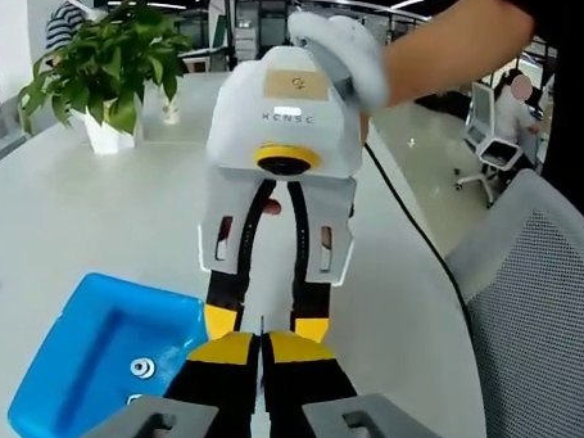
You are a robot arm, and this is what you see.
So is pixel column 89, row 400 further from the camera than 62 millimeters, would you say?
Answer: yes
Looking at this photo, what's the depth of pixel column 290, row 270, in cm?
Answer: Its depth is about 29.0 centimeters.
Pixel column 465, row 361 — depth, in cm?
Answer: The camera is 20.2 centimeters from pixel column 465, row 361.
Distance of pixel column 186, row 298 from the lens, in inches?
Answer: I'd estimate 7.4 inches.
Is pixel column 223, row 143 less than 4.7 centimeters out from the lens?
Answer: no
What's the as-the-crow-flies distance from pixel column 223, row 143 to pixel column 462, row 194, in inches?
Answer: My estimate is 99.2 inches.
